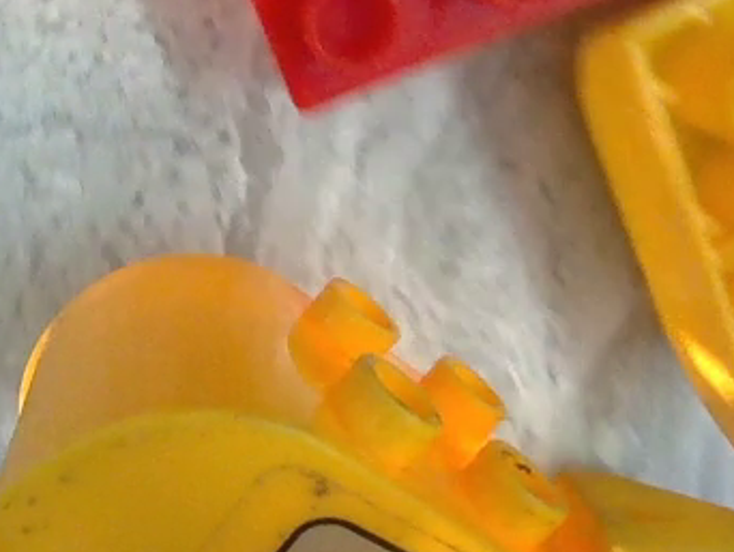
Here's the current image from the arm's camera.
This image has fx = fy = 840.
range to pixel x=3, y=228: 0.100 meters
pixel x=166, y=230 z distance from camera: 0.104 meters
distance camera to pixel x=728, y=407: 0.109 meters
